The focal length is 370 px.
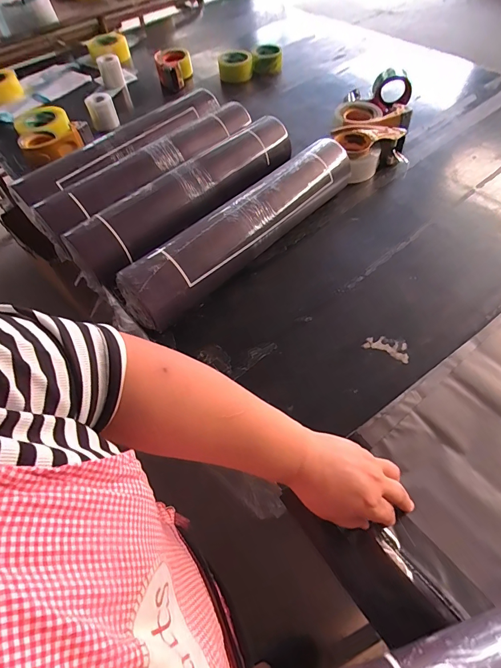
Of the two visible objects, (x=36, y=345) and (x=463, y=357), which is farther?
(x=463, y=357)

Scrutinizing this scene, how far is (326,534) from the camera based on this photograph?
41.9 cm

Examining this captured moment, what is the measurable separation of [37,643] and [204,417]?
200mm

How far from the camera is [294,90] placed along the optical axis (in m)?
1.016

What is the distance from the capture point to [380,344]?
22.21 inches

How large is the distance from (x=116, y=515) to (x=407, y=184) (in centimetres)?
81.2

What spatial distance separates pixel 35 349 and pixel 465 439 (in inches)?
18.77

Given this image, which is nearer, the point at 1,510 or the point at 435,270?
the point at 1,510

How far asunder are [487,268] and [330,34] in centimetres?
109.0

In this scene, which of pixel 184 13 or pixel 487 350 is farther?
pixel 184 13

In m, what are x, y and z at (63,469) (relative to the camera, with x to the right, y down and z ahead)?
(-0.105, 0.076, 0.208)

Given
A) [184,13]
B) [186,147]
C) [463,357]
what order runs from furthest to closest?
[184,13] → [186,147] → [463,357]

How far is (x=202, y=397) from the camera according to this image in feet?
1.122

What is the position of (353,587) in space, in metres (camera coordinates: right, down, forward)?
(0.109, 0.268, 0.392)

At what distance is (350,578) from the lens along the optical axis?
39.6cm

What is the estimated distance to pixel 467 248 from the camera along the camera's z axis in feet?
2.190

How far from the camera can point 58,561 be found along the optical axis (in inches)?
7.36

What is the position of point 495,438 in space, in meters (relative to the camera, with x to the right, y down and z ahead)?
(0.301, 0.128, 0.456)

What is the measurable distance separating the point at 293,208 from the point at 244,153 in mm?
181

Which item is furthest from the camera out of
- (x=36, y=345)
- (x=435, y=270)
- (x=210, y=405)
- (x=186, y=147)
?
(x=186, y=147)

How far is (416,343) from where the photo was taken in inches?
22.21

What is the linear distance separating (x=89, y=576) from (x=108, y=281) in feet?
1.655

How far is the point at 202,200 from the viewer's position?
703 millimetres
